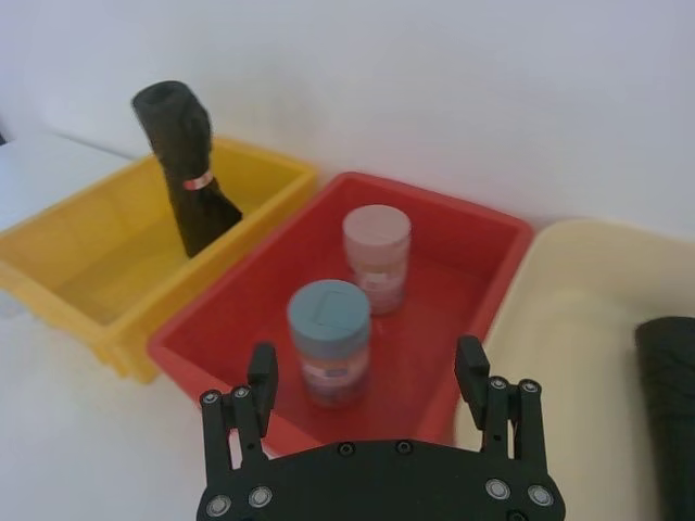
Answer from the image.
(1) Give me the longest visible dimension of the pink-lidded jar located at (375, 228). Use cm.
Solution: It's 8.9 cm long.
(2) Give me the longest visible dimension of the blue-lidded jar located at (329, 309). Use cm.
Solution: It's 8.6 cm long.
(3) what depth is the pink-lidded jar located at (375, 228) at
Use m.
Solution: Depth: 0.315 m.
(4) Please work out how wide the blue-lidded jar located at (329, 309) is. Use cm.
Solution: Somewhere near 4.4 cm.
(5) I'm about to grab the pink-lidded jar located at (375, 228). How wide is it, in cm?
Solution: About 4.5 cm, judging by the image.
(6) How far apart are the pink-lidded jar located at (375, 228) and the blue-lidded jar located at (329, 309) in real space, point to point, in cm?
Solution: Just about 8.5 cm.
